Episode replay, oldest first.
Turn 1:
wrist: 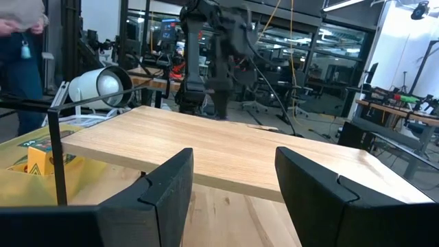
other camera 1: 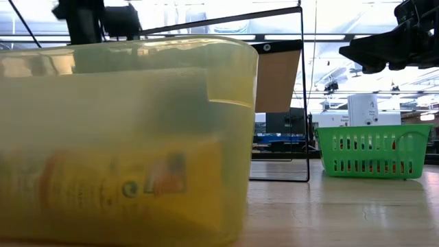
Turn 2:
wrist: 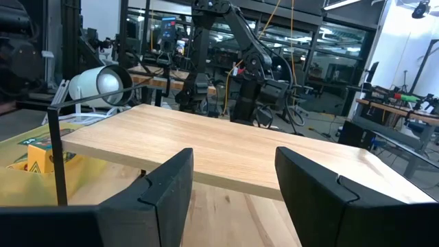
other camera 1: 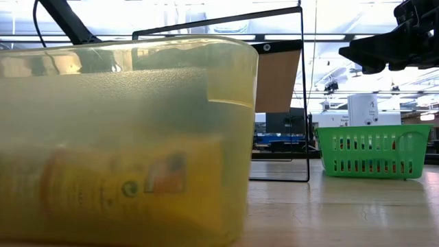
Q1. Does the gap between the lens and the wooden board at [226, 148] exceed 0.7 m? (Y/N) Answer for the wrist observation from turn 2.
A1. N

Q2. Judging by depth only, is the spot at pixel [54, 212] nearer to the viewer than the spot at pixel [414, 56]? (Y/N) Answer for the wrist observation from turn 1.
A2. Y

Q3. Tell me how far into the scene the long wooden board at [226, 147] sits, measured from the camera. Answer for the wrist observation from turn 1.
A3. 0.29 m

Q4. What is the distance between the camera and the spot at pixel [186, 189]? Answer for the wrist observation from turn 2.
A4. 0.09 m

